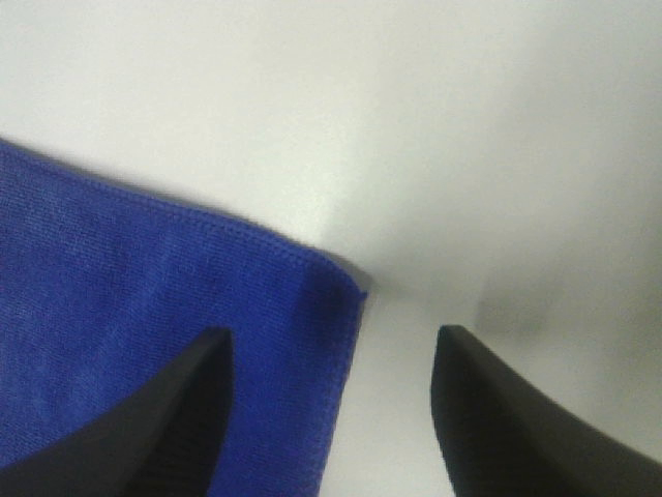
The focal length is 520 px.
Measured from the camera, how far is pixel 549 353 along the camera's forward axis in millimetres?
143

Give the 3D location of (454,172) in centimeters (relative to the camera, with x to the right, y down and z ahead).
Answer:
(3.4, -1.6, 14.2)

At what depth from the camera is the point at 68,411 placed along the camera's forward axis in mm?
186

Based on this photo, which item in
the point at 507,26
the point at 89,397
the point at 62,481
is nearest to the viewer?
the point at 62,481

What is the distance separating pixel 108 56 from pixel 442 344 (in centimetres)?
13.4

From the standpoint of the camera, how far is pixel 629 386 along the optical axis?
0.455ft

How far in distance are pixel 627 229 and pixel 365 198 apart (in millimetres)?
68

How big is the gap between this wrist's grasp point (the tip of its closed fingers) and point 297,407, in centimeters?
5.0

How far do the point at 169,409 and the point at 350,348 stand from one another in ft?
0.265

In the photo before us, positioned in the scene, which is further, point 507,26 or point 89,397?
point 89,397

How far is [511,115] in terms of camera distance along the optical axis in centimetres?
13.6

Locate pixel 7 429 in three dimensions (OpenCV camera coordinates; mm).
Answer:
(-121, 74, 196)

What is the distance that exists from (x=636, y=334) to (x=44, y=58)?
196 millimetres

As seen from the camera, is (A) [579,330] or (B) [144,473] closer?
(B) [144,473]

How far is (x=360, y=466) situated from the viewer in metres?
0.163

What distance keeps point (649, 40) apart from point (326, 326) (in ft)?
0.368

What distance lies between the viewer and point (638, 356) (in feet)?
0.450

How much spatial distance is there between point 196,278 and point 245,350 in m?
0.028

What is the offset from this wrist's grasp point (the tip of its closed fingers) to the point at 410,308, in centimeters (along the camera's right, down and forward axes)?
(2.3, -0.9, 3.1)

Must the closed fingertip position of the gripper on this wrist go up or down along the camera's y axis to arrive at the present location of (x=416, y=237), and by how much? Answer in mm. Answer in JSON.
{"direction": "up", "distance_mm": 29}

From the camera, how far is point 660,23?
12.5 centimetres

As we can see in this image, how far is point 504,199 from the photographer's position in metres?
0.140

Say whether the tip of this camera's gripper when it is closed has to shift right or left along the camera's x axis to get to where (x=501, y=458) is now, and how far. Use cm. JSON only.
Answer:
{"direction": "right", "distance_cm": 2.7}

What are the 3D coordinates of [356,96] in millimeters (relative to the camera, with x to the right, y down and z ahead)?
(7, -38, 146)

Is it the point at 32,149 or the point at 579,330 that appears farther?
the point at 32,149

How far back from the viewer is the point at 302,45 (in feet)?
0.485

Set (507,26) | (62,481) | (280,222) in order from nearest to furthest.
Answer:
(62,481) → (507,26) → (280,222)
